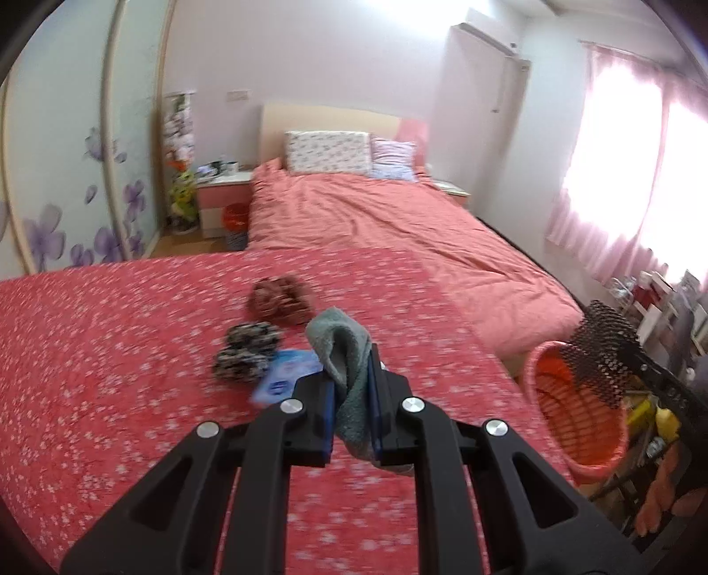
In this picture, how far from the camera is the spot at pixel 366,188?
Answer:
Roughly 1.76 metres from the viewpoint.
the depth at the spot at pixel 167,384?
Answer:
Somewhere near 0.24 metres.
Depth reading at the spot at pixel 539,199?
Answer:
Roughly 2.19 metres.
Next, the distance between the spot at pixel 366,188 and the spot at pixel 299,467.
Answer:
~1.78 metres
